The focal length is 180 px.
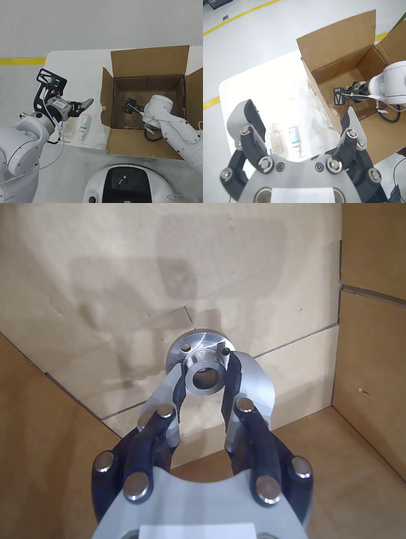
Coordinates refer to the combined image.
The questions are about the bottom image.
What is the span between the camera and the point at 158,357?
12.7cm

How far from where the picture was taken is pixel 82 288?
0.311ft

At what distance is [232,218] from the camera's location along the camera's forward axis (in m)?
0.088

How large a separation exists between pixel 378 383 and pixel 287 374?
2.65 inches

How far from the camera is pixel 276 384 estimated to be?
164 mm

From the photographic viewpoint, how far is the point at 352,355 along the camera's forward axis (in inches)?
5.47

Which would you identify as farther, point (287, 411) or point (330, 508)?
point (287, 411)

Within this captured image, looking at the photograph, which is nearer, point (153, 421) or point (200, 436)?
point (153, 421)

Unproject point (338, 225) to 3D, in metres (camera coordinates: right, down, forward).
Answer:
(0.083, -0.089, 0.097)

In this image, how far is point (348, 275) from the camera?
11.1cm

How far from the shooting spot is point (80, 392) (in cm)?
13.2

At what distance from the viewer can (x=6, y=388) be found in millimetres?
91

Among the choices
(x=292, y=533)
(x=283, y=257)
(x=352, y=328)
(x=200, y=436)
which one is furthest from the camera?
(x=200, y=436)

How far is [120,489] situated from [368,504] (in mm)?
194

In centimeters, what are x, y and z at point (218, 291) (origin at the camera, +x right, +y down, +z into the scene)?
(0.8, -4.9, 10.9)

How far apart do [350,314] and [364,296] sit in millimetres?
18

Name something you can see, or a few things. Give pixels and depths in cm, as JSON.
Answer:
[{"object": "metal flange", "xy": [199, 345], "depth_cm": 12.2}]

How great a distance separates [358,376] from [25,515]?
0.237 metres
